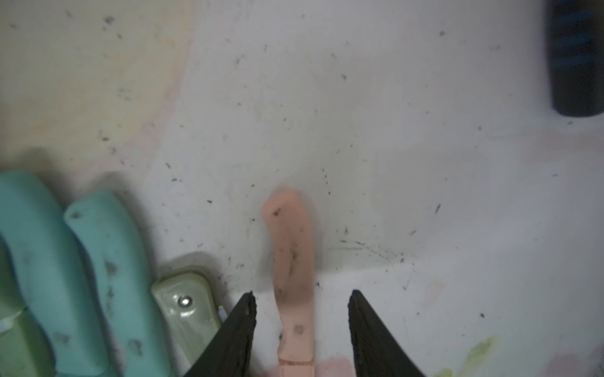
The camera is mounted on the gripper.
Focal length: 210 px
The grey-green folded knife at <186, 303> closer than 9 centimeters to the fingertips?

yes

